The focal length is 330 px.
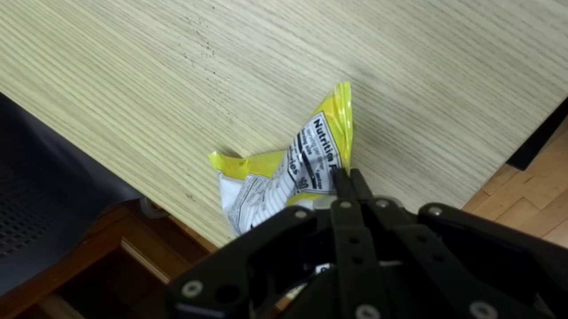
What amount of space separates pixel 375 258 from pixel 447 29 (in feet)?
0.565

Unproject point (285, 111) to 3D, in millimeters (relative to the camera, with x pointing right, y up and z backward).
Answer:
(-1, 36, -243)

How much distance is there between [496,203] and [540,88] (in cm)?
82.8

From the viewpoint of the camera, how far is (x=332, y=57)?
225 mm

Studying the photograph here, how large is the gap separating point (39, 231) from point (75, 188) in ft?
0.289

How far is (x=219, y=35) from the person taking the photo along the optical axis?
0.243 meters

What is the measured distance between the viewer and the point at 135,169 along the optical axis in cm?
29.3

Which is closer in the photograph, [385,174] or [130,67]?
[385,174]

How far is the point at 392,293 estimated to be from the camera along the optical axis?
3.37 inches

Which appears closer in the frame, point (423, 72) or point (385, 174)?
point (423, 72)

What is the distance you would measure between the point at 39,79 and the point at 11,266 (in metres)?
0.234

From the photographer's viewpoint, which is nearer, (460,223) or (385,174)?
(460,223)

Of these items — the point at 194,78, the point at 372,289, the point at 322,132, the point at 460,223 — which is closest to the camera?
the point at 372,289

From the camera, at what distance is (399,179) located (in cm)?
23.3

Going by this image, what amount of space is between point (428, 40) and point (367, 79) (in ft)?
0.142

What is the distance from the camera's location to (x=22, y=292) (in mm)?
589

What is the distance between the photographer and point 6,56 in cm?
30.3

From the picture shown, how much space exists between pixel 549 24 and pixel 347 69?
11.6 centimetres

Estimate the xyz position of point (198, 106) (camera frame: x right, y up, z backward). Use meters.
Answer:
(-0.071, 0.043, -0.262)

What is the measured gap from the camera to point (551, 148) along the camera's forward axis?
0.832m

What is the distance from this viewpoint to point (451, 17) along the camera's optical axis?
0.200 m

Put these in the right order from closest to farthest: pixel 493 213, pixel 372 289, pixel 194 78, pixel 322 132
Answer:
1. pixel 372 289
2. pixel 322 132
3. pixel 194 78
4. pixel 493 213

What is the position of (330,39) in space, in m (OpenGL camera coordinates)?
(0.030, 0.083, -0.222)
